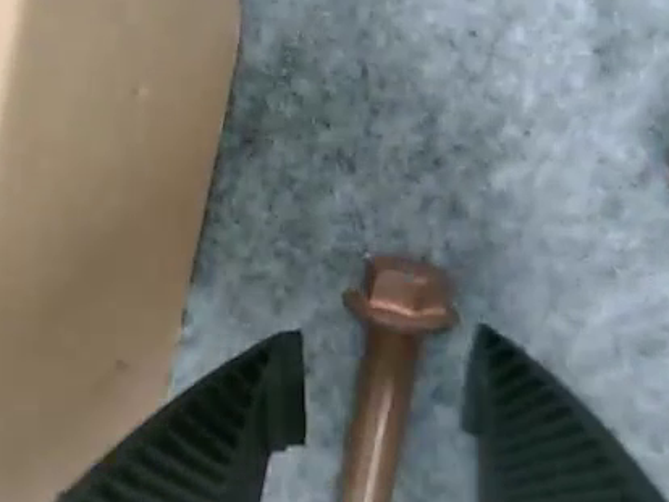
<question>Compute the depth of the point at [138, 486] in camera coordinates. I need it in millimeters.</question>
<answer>89 millimeters</answer>
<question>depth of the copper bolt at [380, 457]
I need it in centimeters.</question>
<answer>12.9 centimeters</answer>
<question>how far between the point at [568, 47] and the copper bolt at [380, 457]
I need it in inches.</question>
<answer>3.0 inches</answer>
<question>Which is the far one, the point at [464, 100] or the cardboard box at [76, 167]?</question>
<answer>the point at [464, 100]</answer>
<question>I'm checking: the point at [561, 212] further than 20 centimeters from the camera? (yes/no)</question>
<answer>no</answer>
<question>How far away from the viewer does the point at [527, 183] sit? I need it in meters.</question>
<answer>0.127 meters</answer>
